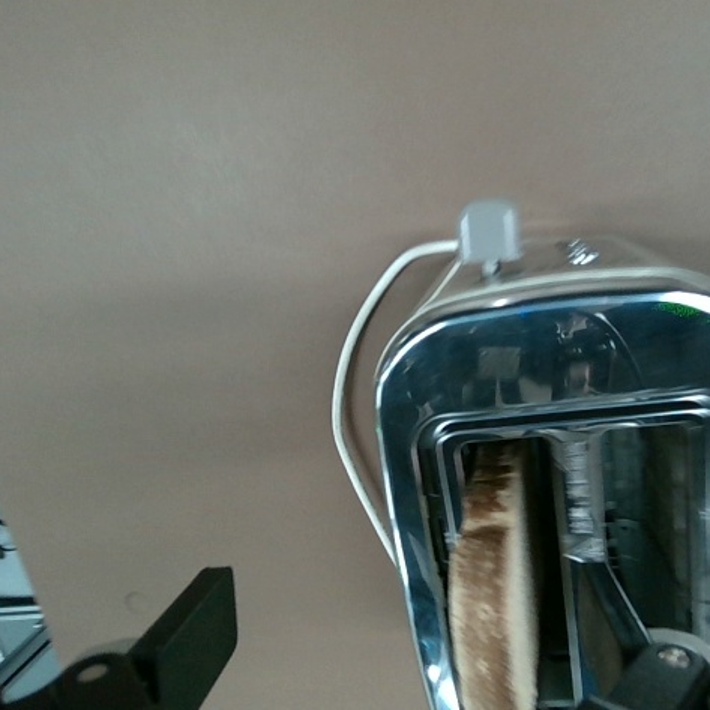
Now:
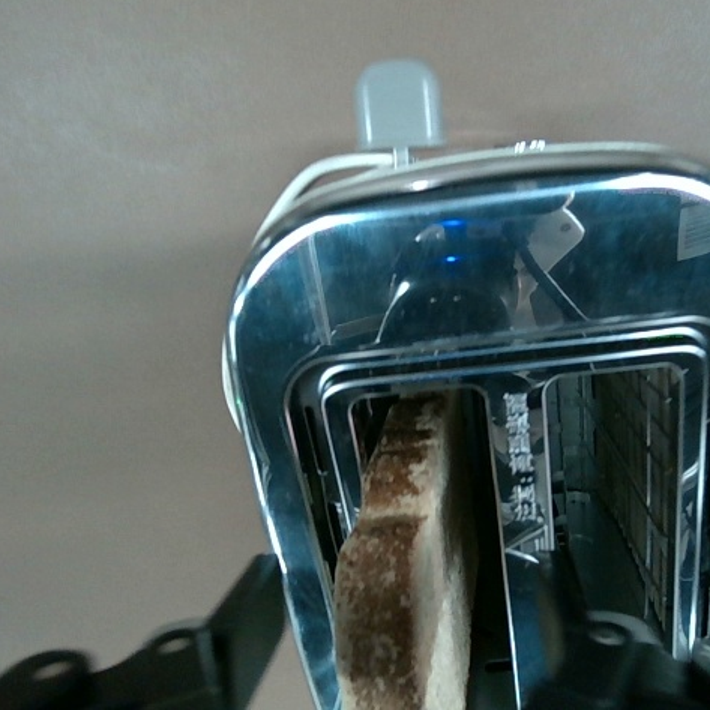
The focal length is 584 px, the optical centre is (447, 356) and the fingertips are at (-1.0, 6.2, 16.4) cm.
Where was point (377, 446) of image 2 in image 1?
[473, 477]
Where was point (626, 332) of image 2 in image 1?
[655, 399]
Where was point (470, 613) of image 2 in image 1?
[539, 596]
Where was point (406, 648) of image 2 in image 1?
[498, 612]
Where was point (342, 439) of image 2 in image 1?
[452, 471]
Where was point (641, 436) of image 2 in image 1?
[672, 474]
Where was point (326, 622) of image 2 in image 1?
[433, 605]
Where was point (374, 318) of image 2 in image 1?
[476, 389]
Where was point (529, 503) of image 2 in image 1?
[581, 520]
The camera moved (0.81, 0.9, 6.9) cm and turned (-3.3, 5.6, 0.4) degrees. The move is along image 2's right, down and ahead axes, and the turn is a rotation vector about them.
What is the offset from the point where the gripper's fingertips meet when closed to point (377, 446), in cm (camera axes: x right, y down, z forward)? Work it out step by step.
Match in image 1: (473, 477)
Lens distortion: small
Corrected for the turn = (473, 477) rotated by (3.3, -5.6, -0.4) degrees = (417, 442)
Parallax in x = 417 - 377 = 40 px
Pixels from centre = 417 - 447 = -30 px
Depth = (focal length * move right - pixels from centre * move ahead) / parallax = (584 * 0.81 - (-30) * 6.9) / 40 = (473.04 - (-207)) / 40 = 680.04 / 40 = 17.0 cm
Right of the camera = (x - centre x) * depth / focal length = (377 - 447) * 17.0 / 584 = -2.0 cm
Down from the camera = (y - centre y) * depth / focal length = (446 - 356) * 17.0 / 584 = 2.6 cm
Offset = (right, down, depth) - fingertips = (-2.0, 2.6, 17.0) - (-1.0, 6.2, 16.4) = (-1.0, -3.6, 0.6) cm
If I closed now, would that point be between the fingertips? no
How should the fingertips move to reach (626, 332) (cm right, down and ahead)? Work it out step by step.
Match in image 1: (655, 399)
Lens distortion: small
Corrected for the turn = (655, 399) rotated by (3.3, -5.6, -0.4) degrees = (592, 363)
Parallax in x = 592 - 626 = -34 px
Pixels from centre = 592 - 447 = 145 px
Depth = (focal length * move right - pixels from centre * move ahead) / parallax = (584 * 0.81 - 145 * 6.9) / (-34) = (473.04 - 1000.5) / (-34) = -527.46 / (-34) = 15.5 cm
Right of the camera = (x - centre x) * depth / focal length = (626 - 447) * 15.5 / 584 = 4.8 cm
Down from the camera = (y - centre y) * depth / focal length = (332 - 356) * 15.5 / 584 = -0.6 cm
Offset = (right, down, depth) - fingertips = (4.8, -0.6, 15.5) - (-1.0, 6.2, 16.4) = (5.8, -6.8, -0.9) cm
If I closed now, would that point be between the fingertips? no
